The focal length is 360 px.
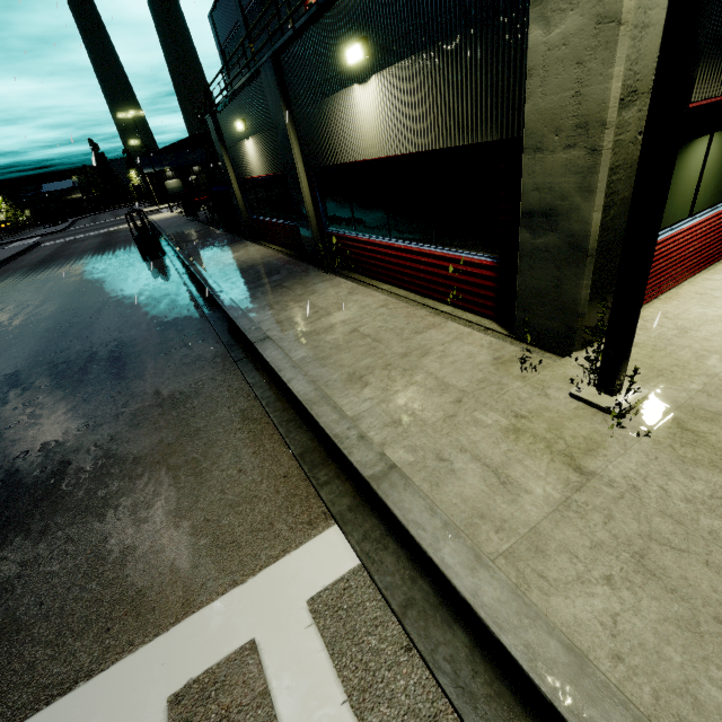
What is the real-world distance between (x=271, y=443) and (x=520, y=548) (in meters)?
2.99

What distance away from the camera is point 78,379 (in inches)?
284

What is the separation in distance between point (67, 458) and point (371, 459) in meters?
4.43

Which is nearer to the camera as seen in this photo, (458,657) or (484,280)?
(458,657)

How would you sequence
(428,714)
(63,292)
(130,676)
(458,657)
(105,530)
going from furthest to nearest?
(63,292), (105,530), (130,676), (458,657), (428,714)

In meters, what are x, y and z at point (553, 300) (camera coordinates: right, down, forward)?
(2.46, -0.77, 4.61)

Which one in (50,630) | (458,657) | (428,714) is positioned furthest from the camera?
(50,630)

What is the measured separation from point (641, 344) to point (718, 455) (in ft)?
6.14

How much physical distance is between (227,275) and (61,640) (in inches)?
391

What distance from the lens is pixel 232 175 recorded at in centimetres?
1589

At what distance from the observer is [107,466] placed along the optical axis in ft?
15.4

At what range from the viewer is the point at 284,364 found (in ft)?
18.5

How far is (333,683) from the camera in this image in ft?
7.79

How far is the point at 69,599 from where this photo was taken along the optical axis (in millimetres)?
3205

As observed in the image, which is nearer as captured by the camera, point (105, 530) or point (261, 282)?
point (105, 530)

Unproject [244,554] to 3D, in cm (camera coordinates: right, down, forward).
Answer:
(-106, 176, 329)

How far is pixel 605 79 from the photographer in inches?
129

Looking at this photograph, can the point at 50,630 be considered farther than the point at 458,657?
Yes

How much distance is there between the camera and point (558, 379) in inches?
166

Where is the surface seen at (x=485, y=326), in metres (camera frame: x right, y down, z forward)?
(2.02, -0.56, 5.84)

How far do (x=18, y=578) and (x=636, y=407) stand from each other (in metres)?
6.29

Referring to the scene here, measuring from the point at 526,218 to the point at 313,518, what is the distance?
4.26 m

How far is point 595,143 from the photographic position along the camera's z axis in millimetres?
3541
